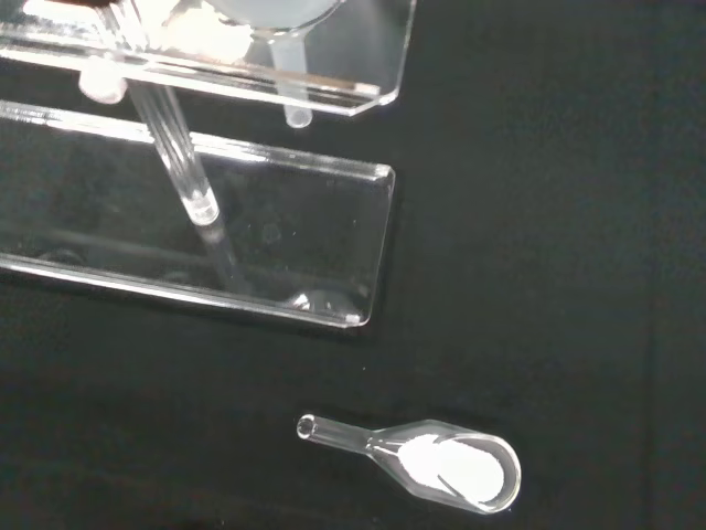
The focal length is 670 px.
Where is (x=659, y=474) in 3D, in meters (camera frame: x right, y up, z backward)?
(0.146, -0.101, -0.329)

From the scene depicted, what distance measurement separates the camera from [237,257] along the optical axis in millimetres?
362

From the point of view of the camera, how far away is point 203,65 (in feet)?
0.62

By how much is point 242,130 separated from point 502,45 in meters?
0.17

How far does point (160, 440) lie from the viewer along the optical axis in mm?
327

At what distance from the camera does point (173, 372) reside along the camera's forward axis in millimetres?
339

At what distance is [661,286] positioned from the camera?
36.5 cm

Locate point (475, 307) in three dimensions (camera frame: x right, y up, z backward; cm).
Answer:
(6.3, -2.2, -35.7)

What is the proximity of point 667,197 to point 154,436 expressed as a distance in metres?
0.30

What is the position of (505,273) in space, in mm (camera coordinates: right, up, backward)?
(81, -4, -365)

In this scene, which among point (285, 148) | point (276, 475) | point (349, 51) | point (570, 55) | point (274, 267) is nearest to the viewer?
point (349, 51)

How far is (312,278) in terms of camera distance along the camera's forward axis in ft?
1.18

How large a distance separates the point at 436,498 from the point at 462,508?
0.042ft

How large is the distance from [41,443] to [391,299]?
0.18 m

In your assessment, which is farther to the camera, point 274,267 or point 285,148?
point 285,148

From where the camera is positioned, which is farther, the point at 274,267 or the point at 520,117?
the point at 520,117

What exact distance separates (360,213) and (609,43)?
197mm

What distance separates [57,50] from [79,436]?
202mm

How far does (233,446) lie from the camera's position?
32.7cm

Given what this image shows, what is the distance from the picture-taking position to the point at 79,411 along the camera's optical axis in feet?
1.09

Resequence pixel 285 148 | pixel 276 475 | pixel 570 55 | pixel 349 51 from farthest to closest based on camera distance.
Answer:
pixel 570 55 > pixel 285 148 > pixel 276 475 > pixel 349 51

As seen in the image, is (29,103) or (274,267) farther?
(29,103)

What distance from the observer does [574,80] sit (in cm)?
41.4
